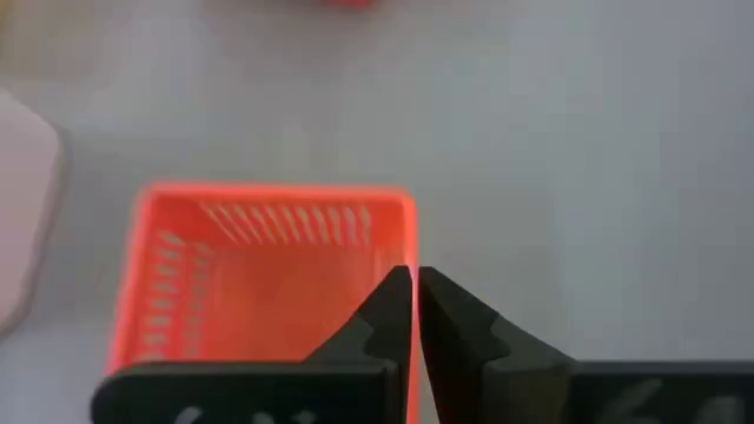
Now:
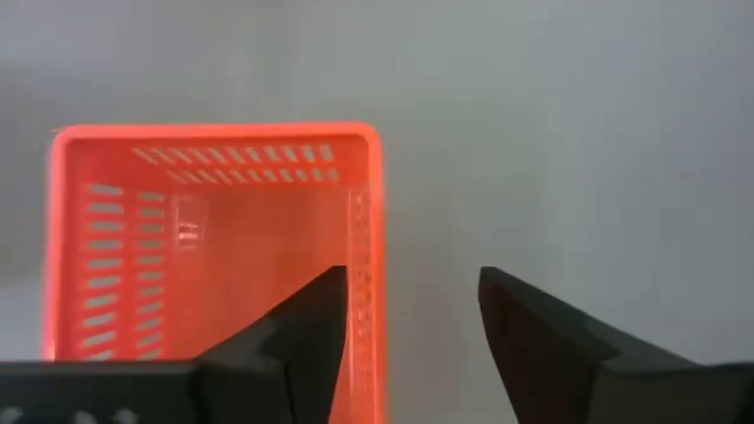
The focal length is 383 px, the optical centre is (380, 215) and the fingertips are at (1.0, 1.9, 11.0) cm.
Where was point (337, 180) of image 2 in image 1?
[368, 244]
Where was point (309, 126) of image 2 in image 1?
[356, 191]
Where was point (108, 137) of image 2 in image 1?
[188, 193]
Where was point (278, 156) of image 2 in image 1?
[324, 218]
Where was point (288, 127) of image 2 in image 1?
[338, 191]
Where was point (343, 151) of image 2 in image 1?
[380, 214]
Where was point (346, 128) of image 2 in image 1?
[388, 194]
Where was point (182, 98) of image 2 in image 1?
[232, 164]
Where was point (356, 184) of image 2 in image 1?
[383, 246]
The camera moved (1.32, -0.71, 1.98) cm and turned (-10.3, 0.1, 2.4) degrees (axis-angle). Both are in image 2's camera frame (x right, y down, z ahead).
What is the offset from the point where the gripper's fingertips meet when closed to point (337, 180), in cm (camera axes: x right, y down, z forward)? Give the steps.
Same point in image 1: (368, 244)
Lens distortion: small
Without the rotation = (368, 244) rotated by (10.3, -0.1, -2.4) degrees = (367, 175)
Shift in x = 367 − 337 = 30 px
Pixels from centre = 367 − 380 = -13 px
Depth = (focal length × move right − pixels from centre × move ahead) ÷ shift = (383 × 1.32 − (-13) × 1.98) ÷ 30 = (505.56 − (-25.74)) ÷ 30 = 531.3 ÷ 30 = 17.7 cm
Right of the camera = (x − centre x) × depth ÷ focal length = (337 − 380) × 17.7 ÷ 383 = -2.0 cm
Down from the camera = (y − centre y) × depth ÷ focal length = (180 − 215) × 17.7 ÷ 383 = -1.6 cm
Offset = (right, down, depth) − fingertips = (-2.0, -1.6, 17.7) − (1.0, 1.9, 11.0) = (-3.0, -3.5, 6.7) cm
Would the fingertips close on that exact spot? no
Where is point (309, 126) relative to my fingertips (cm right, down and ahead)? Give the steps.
Same point in image 1: (356, 191)
Lens distortion: small
Without the rotation = (356, 191) rotated by (10.3, -0.1, -2.4) degrees = (352, 121)
Shift in x = 352 − 309 = 43 px
Pixels from centre = 352 − 380 = -28 px
Depth = (focal length × move right − pixels from centre × move ahead) ÷ shift = (383 × 1.32 − (-28) × 1.98) ÷ 43 = (505.56 − (-55.44)) ÷ 43 = 561 ÷ 43 = 13.0 cm
Right of the camera = (x − centre x) × depth ÷ focal length = (309 − 380) × 13.0 ÷ 383 = -2.4 cm
Down from the camera = (y − centre y) × depth ÷ focal length = (126 − 215) × 13.0 ÷ 383 = -3.0 cm
Offset = (right, down, depth) − fingertips = (-2.4, -3.0, 13.0) − (1.0, 1.9, 11.0) = (-3.4, -4.9, 2.0) cm
Would the fingertips close on that exact spot? no
